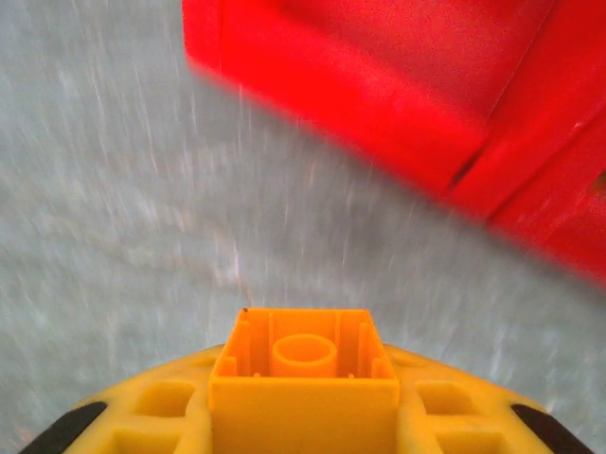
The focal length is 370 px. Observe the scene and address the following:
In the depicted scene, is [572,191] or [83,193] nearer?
[572,191]

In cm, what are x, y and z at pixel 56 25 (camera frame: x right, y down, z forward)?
(-11.7, -9.3, 17.1)

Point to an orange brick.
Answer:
[303, 372]

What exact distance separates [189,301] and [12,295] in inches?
3.41

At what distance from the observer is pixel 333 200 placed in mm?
157

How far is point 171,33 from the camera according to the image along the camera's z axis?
165mm

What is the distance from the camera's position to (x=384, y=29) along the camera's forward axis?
153mm

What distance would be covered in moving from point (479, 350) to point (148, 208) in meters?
0.15

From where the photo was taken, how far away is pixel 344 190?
0.16m

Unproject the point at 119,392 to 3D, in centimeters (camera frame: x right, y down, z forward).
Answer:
(-3.3, 3.0, 6.4)

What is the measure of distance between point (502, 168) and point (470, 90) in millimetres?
56

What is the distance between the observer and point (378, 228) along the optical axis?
0.15 m

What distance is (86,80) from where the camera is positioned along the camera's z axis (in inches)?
6.67

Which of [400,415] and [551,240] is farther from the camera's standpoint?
[551,240]

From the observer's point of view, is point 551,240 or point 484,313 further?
point 484,313

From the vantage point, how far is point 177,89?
165mm

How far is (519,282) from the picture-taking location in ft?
0.49

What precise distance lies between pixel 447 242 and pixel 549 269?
0.04 m
